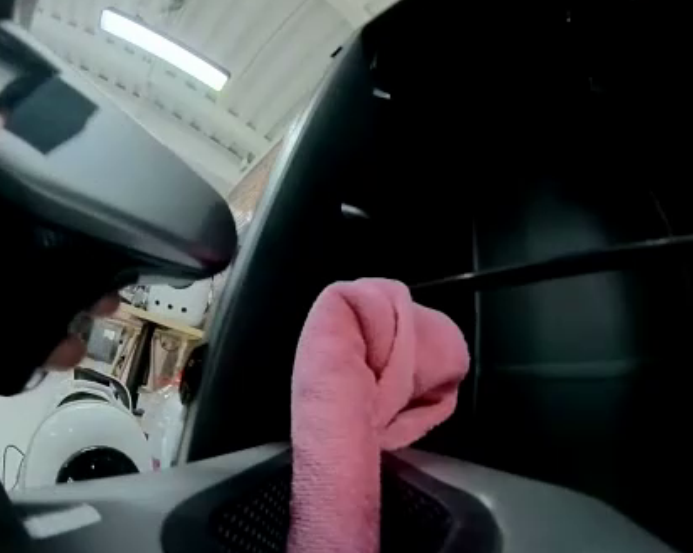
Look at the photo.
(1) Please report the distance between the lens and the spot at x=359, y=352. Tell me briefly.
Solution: That's 9.4 cm.
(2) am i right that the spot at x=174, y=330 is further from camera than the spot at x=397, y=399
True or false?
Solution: True
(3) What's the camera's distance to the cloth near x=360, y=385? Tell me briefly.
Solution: Depth: 8.6 cm.
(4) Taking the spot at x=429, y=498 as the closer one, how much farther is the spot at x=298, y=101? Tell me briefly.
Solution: Close to 213.8 cm.
